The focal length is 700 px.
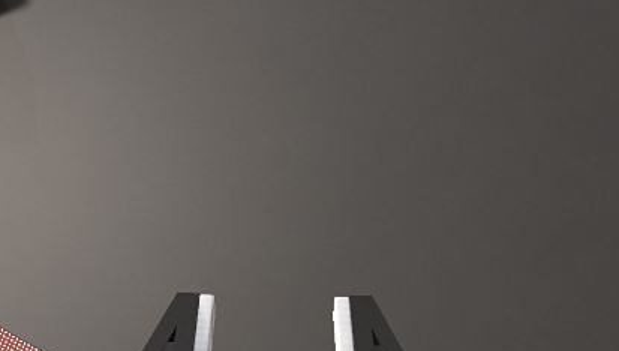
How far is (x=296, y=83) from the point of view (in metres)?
0.379

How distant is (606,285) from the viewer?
1.252 ft

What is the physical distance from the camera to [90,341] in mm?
414

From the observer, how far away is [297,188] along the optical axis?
0.388 metres

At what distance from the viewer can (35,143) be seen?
39.8 cm

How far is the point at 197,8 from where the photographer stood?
377mm

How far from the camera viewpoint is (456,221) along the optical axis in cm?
38.3

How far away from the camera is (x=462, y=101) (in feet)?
1.223

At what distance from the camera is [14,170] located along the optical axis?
40.1 centimetres
